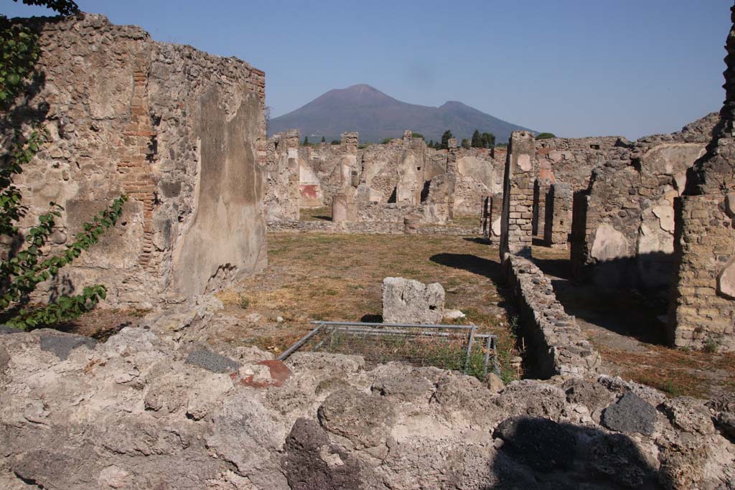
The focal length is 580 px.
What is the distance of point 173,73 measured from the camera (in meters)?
8.01

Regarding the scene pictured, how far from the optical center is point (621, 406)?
114 inches

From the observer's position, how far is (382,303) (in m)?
8.07

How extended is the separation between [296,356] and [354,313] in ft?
17.4

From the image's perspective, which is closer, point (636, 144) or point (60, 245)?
point (60, 245)

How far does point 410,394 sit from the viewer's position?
9.73 feet

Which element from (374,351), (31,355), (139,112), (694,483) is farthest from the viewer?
(139,112)

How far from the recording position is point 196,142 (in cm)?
876

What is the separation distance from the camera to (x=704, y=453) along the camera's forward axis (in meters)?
2.62

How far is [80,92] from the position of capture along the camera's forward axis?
759 centimetres

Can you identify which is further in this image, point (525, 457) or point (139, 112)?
point (139, 112)

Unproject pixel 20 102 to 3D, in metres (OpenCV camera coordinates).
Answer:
(-4.45, -1.83, 7.48)

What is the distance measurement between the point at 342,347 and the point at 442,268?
6910mm

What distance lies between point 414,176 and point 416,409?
106ft

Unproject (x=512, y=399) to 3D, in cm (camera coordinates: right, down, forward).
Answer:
(73, 79, 296)

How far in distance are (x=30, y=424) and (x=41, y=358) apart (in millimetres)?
374

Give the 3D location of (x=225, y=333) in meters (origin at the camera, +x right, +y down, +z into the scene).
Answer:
(-1.90, 1.19, 7.79)

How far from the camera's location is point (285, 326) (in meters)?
8.11

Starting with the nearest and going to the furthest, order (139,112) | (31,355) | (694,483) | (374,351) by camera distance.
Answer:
(694,483) < (31,355) < (374,351) < (139,112)

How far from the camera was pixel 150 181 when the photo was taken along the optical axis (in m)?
7.72

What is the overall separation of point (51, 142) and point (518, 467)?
7.30m

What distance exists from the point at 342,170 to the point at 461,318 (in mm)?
29196

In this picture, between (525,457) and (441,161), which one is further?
(441,161)
